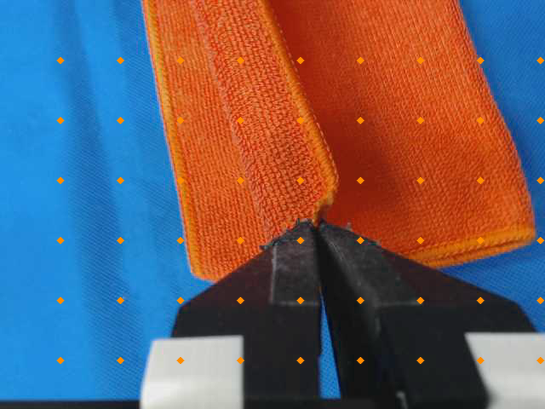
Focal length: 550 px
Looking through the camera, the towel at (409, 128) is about 21.2 cm away.
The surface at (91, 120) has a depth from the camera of 25.6 cm.
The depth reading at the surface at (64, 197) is 25.1 cm.
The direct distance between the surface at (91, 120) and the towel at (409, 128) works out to 14.3 cm.
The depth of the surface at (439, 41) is 21.9 cm.
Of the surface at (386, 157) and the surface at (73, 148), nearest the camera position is the surface at (386, 157).
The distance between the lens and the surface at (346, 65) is 22.3 cm.
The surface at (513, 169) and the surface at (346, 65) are 7.6 cm apart.
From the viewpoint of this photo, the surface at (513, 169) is 20.1 cm away.
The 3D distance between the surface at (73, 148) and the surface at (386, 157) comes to 14.2 cm.
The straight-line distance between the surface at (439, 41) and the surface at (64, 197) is 17.4 cm.
